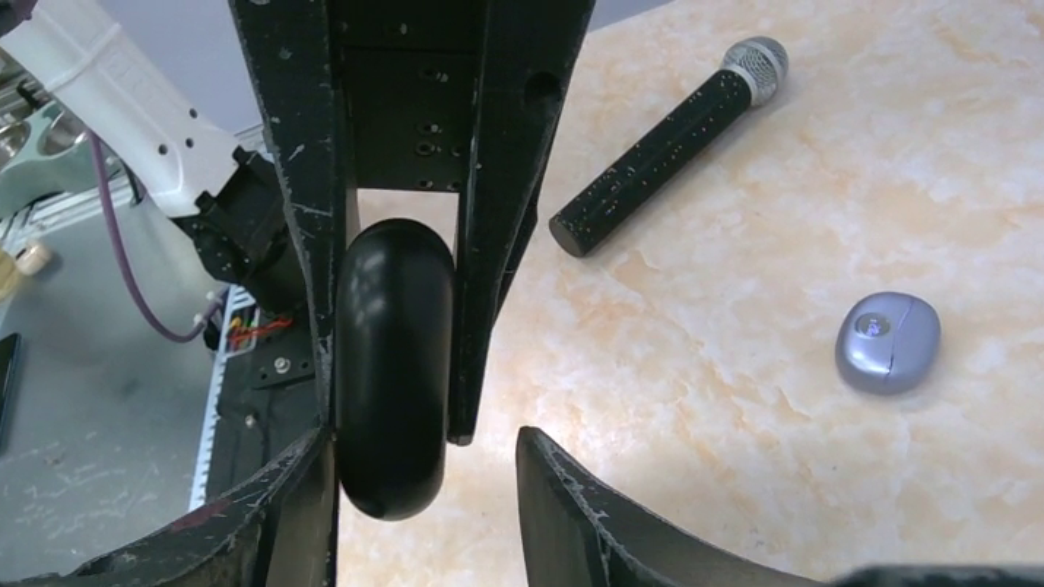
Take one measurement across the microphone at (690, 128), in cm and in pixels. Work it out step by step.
True size ~ 23.1 cm
Opposite edges: (564, 249), (780, 44)
Apparent size = sqrt((780 - 564)**2 + (249 - 44)**2) = 298 px
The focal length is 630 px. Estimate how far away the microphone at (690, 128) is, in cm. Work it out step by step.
Depth = focal length * true size / apparent size = 630 * 23.1 / 298 = 48.8 cm
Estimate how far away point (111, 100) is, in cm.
40.2
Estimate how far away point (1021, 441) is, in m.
0.328
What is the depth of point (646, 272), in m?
0.472
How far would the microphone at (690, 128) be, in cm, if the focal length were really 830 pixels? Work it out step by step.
Depth = focal length * true size / apparent size = 830 * 23.1 / 298 = 64.3 cm
